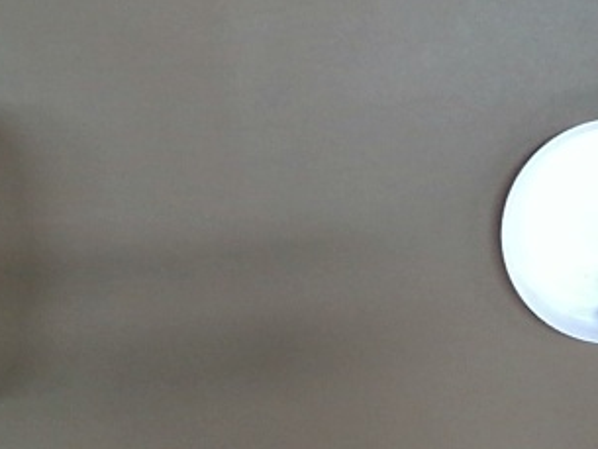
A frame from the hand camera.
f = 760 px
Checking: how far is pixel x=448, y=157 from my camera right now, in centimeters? approx. 62.2 centimeters
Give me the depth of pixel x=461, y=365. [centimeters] approx. 64.3 centimeters
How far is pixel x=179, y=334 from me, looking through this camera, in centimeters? approx. 66.6 centimeters
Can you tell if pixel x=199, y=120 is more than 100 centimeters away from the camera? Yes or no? no
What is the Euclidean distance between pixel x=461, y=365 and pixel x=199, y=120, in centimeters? approx. 30.4 centimeters
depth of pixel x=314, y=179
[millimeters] approx. 636 millimeters
